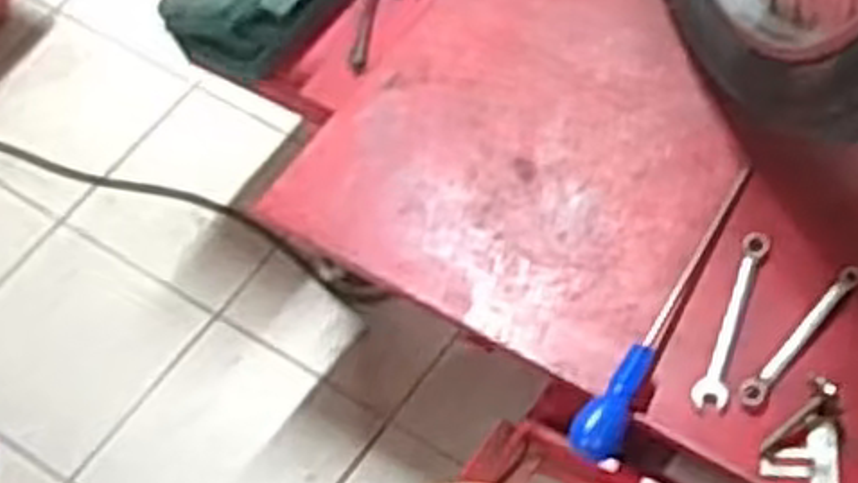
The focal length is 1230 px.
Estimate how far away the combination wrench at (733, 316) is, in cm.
90.6
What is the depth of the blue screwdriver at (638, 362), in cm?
89.8
